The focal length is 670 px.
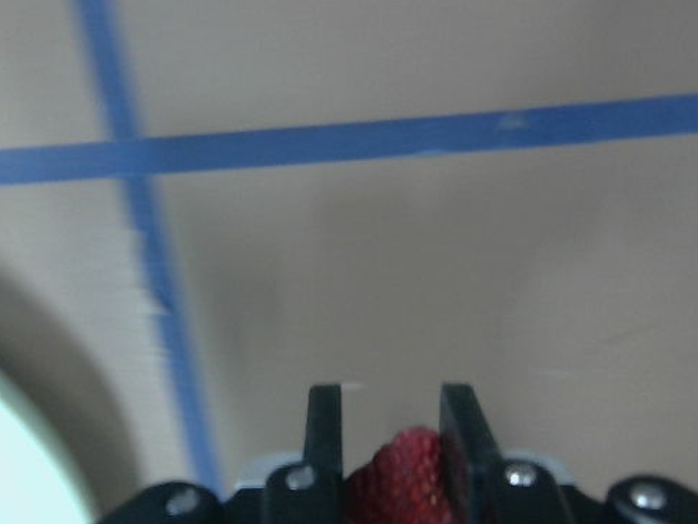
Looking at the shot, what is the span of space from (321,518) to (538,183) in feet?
0.358

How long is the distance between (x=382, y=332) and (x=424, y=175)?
0.156 ft

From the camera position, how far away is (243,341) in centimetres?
19.6

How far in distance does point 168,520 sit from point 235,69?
109 millimetres

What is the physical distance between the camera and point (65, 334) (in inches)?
7.77

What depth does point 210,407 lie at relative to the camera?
20.5 centimetres

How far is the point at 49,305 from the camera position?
19.4cm

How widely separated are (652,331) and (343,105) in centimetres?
10.6

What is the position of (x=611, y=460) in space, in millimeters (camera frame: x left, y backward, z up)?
(-80, -204, -60)

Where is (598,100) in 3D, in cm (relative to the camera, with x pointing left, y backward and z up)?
(-6.1, -16.5, 4.0)

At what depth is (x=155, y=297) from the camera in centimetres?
19.2

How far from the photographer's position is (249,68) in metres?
0.166

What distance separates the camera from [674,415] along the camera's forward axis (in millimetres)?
197

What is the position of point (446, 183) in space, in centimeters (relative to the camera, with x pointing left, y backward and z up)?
(-2.6, -17.5, 2.0)

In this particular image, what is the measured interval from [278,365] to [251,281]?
2.8cm

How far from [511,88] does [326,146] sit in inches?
1.89

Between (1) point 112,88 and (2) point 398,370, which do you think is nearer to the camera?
(1) point 112,88

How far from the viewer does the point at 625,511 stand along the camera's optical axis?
0.106 meters

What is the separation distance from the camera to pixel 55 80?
0.558 ft

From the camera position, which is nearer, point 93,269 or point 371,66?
point 371,66

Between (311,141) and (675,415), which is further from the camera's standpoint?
(675,415)
